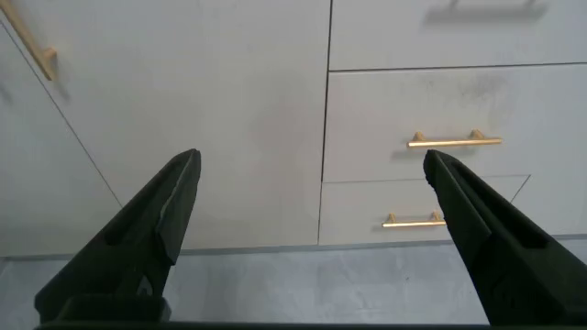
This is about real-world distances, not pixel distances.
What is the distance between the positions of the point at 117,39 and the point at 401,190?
0.606 metres

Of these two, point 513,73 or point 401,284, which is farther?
point 401,284

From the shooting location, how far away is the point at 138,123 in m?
0.502

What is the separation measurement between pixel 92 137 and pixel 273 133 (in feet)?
1.015

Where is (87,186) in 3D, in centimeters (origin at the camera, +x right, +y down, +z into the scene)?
(-40.5, 4.4, 58.9)

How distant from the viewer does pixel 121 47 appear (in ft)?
1.319

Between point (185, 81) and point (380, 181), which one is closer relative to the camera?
point (185, 81)

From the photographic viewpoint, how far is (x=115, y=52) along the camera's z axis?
1.335 ft

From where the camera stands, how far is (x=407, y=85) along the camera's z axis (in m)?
0.473

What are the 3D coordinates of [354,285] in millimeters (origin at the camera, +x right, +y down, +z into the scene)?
(145, 284, 701)

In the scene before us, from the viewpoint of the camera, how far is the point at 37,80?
1.382 ft

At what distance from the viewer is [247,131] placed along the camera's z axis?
20.99 inches

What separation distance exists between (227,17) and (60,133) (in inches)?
13.55

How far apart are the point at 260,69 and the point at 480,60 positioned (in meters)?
0.333

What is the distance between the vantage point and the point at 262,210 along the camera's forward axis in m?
0.711

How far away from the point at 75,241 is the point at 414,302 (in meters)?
0.828

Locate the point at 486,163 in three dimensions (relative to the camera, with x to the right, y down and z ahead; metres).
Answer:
(0.409, -0.002, 0.629)

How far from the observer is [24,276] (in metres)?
0.738

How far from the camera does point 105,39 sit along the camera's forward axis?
39.3 cm

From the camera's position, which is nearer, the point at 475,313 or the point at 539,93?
the point at 539,93

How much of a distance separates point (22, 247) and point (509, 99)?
1.126 meters
